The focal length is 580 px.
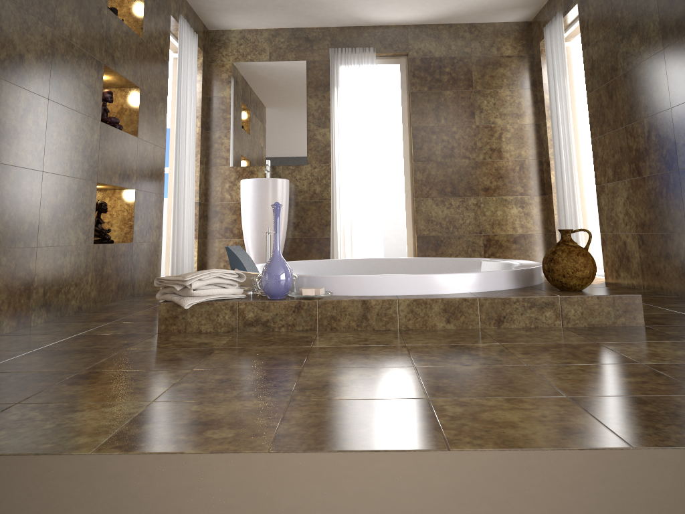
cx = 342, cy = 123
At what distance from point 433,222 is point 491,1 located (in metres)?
2.17

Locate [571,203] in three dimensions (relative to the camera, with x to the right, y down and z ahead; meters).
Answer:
(1.92, 0.67, 4.83)

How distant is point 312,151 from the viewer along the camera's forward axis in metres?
5.76

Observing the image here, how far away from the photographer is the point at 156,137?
14.4 feet

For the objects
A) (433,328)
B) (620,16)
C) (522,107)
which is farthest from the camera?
(522,107)

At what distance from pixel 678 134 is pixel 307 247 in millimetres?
3418

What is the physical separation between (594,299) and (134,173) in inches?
115

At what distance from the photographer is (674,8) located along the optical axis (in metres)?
3.29

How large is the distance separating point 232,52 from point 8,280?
3.77 m

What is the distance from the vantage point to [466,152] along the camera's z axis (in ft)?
18.8

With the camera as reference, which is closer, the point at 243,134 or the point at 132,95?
the point at 132,95

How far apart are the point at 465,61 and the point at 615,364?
4.42 metres

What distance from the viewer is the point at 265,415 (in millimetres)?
1285

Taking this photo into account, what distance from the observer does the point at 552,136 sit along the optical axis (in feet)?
17.1

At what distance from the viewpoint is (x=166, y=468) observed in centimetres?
100

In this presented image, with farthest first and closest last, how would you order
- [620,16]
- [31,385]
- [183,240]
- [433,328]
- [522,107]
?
[522,107]
[183,240]
[620,16]
[433,328]
[31,385]

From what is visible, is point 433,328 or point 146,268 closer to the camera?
point 433,328

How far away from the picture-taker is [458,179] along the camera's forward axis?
5.67 m

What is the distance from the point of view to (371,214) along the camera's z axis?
5.59 metres

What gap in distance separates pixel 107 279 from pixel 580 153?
416cm

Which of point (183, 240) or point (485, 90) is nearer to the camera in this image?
point (183, 240)

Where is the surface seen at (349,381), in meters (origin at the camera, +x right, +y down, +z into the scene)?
(0.02, 0.70, 1.57)

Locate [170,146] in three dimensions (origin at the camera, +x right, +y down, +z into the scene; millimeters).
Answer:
(-1658, 221, 5563)
